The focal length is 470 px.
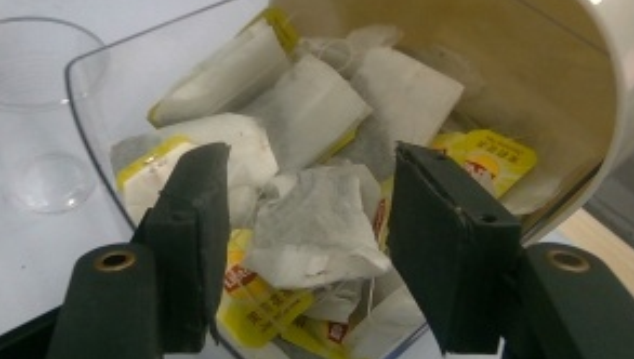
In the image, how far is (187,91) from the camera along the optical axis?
0.166 meters

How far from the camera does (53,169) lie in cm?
22.8

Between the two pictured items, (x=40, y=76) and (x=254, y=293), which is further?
(x=40, y=76)

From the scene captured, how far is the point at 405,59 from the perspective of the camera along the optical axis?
0.592ft

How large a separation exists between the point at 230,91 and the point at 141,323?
0.129 meters

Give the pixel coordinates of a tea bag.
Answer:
(312, 236)

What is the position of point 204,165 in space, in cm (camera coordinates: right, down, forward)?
(-2.2, -0.3, 9.0)

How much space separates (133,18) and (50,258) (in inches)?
9.43

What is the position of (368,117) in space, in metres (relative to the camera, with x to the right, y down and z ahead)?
(0.019, -0.023, 0.178)

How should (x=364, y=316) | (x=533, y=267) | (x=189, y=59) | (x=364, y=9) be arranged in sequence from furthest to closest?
(x=364, y=9) → (x=189, y=59) → (x=364, y=316) → (x=533, y=267)

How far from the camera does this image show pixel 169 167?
0.145 m

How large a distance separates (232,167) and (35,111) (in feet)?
0.320

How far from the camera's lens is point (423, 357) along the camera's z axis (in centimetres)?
27.6

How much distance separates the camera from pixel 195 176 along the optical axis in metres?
0.086

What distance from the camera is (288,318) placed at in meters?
0.143

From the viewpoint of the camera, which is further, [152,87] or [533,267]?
[152,87]

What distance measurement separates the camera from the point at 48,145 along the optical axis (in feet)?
0.690

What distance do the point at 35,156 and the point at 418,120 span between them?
6.99 inches
